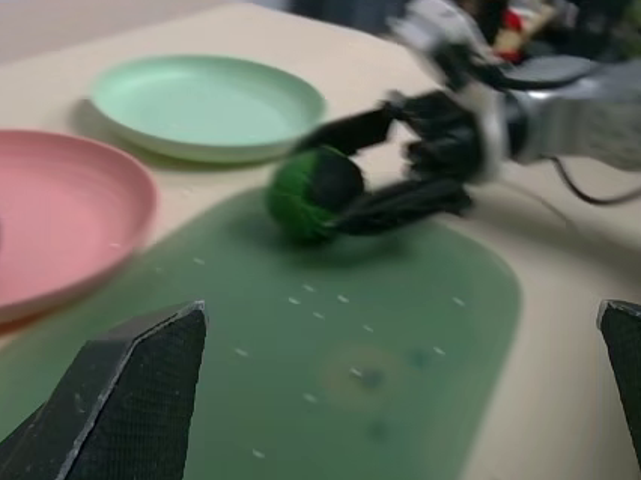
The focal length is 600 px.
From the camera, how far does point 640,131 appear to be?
348 millimetres

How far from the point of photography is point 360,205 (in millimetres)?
354

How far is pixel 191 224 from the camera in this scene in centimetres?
37.9

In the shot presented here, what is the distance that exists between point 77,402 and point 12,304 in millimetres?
241

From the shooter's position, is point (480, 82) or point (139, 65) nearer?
point (480, 82)

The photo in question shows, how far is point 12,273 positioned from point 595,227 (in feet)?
1.266

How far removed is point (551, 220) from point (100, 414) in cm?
42.0

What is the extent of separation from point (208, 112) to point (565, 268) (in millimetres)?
321

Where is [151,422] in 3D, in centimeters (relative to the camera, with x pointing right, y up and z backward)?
(-2.2, -2.3, -7.6)

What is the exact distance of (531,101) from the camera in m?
0.365

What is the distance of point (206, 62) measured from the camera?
0.592 metres

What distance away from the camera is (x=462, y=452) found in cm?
25.3

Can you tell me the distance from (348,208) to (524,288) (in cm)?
11.9

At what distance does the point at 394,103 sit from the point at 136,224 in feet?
0.605

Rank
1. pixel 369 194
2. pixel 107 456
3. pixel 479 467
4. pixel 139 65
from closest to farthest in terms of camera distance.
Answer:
pixel 107 456
pixel 479 467
pixel 369 194
pixel 139 65

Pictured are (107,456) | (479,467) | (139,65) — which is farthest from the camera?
(139,65)

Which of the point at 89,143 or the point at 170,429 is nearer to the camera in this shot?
the point at 170,429

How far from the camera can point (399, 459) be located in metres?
0.246

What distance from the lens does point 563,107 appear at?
1.186 ft

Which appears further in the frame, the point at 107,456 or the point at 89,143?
the point at 89,143

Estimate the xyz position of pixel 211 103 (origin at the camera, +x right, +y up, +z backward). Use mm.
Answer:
(-97, 123, -545)

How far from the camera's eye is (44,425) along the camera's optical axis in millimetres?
64

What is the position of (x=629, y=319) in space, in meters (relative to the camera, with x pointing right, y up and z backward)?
(0.048, -0.012, -0.090)
